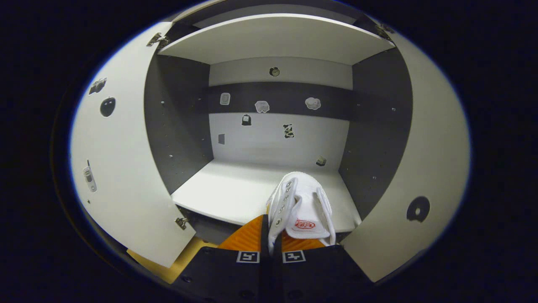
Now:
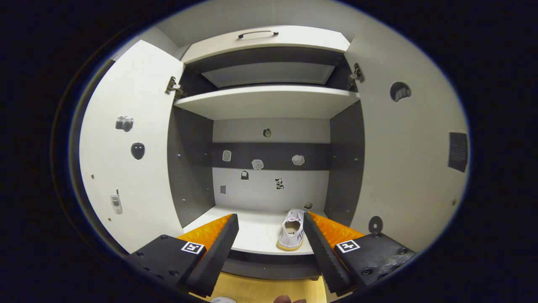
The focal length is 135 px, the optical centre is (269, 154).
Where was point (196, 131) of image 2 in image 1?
[186, 75]
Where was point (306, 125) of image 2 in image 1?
[323, 65]
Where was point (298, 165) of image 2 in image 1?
[313, 110]
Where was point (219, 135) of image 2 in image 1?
[216, 78]
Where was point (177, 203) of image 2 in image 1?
[163, 161]
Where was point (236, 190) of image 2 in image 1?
[236, 139]
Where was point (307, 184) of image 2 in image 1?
[322, 134]
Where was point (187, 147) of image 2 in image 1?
[173, 92]
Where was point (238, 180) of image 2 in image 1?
[239, 127]
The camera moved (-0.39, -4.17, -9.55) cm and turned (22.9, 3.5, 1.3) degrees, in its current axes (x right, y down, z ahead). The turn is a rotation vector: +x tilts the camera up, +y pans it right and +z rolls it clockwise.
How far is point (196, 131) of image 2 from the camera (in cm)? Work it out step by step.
In image 1: (186, 75)
Lens distortion: too large to triangulate
Estimated depth: about 43.6 cm
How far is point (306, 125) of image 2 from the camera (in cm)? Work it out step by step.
In image 1: (323, 65)
Lens distortion: too large to triangulate
Estimated depth: about 52.9 cm
